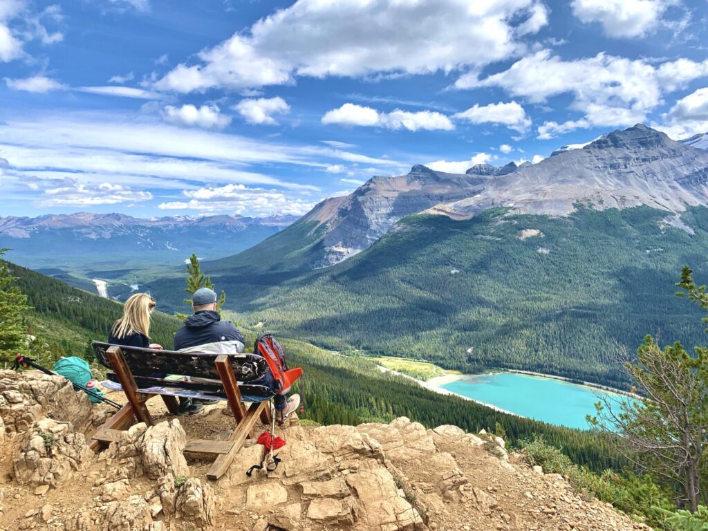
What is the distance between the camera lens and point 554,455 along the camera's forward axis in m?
11.7

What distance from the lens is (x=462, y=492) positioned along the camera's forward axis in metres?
8.13

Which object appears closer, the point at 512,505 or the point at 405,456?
the point at 512,505

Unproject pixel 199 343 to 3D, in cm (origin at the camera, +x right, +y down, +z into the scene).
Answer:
(-308, 156, 768)

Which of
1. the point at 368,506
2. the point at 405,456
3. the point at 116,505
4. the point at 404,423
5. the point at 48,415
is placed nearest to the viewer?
the point at 116,505

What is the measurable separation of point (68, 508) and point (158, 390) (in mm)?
2357

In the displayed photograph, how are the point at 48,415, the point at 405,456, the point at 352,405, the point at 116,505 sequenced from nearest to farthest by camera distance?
the point at 116,505
the point at 48,415
the point at 405,456
the point at 352,405

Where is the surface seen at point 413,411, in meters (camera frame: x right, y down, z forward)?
(12.24, 30.27, 79.75)

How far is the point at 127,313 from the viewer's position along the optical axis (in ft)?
27.1

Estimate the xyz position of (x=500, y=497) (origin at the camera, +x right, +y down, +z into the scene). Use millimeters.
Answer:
(3158, 5009, 8320)

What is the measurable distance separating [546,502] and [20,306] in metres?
23.0

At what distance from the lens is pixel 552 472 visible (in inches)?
439

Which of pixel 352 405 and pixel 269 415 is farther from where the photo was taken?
pixel 352 405

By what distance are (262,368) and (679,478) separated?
20.8 metres

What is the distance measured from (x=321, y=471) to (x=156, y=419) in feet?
15.0

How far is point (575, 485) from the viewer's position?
10.0 meters

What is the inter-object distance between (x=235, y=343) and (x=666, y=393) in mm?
19567

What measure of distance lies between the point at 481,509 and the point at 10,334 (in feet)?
67.2

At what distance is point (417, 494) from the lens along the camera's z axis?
780 cm

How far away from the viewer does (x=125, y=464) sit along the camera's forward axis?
20.2ft

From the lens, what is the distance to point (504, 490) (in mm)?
8602

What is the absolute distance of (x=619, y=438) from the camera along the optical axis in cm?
1772
